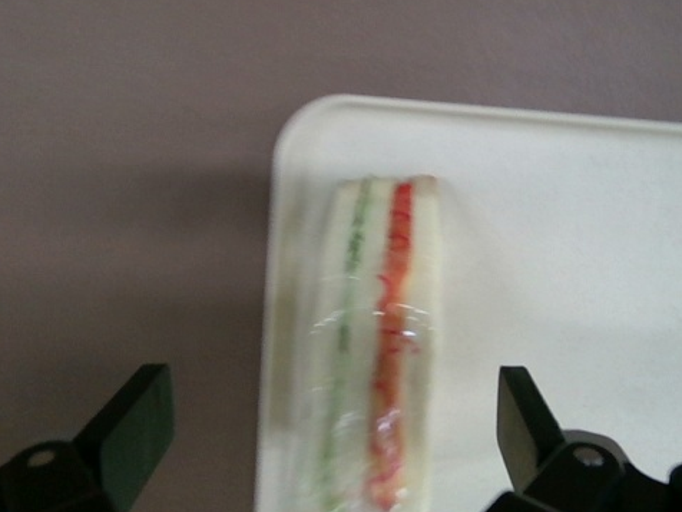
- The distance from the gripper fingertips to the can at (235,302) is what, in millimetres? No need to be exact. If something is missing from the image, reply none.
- none
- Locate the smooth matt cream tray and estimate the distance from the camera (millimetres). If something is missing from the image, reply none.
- (635,274), 273 millimeters
